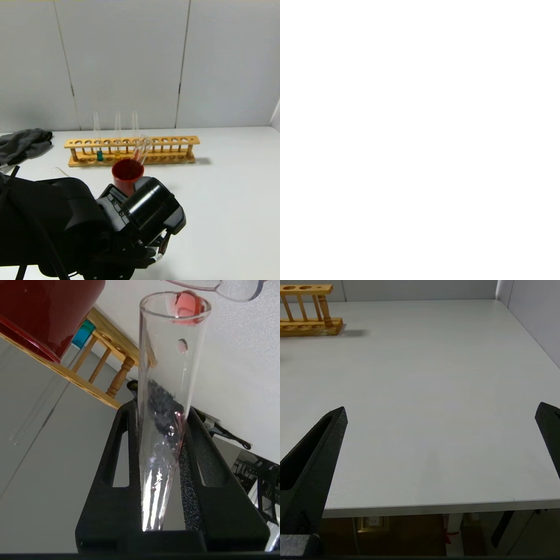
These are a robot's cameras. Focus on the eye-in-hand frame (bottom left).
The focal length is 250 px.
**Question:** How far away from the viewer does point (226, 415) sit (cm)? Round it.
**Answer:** 43 centimeters

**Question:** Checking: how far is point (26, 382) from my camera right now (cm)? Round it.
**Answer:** 49 centimeters

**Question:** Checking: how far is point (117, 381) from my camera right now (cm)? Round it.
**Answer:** 36 centimeters

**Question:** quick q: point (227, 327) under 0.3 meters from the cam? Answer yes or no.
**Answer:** yes

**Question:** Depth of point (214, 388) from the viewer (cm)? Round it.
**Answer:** 34 centimeters

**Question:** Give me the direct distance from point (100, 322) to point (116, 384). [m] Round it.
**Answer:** 0.09 meters

